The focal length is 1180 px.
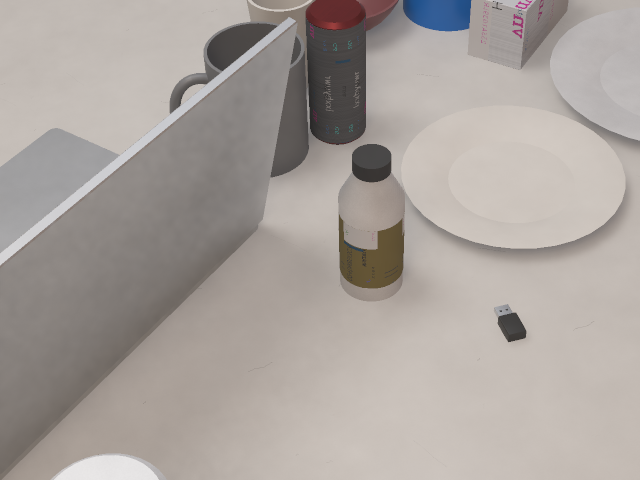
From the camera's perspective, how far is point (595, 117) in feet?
3.618

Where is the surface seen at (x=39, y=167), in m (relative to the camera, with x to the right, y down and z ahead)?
(-0.256, -0.066, 1.075)

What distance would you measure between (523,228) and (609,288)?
9.0cm

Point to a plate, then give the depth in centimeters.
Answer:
[513,177], 105.9 centimeters

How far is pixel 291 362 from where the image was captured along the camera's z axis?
0.912 meters

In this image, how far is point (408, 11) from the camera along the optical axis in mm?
1255

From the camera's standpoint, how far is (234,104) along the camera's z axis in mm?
835

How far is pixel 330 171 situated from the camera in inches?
42.45

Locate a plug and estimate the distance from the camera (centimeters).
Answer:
(510,323), 92.3 centimeters

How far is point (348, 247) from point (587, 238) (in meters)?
0.220

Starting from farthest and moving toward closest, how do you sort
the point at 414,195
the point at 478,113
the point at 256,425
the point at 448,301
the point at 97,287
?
the point at 478,113 > the point at 414,195 > the point at 448,301 > the point at 256,425 > the point at 97,287

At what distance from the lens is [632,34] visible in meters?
1.211

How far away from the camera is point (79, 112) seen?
3.788ft

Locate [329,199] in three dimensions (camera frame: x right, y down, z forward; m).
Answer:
(0.008, -0.036, 1.050)

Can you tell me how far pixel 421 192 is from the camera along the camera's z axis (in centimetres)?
103.5

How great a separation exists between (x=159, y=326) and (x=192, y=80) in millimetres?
225

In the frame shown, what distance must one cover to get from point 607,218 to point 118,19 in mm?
581

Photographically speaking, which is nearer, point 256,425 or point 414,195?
point 256,425

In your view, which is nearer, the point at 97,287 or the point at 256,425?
the point at 97,287
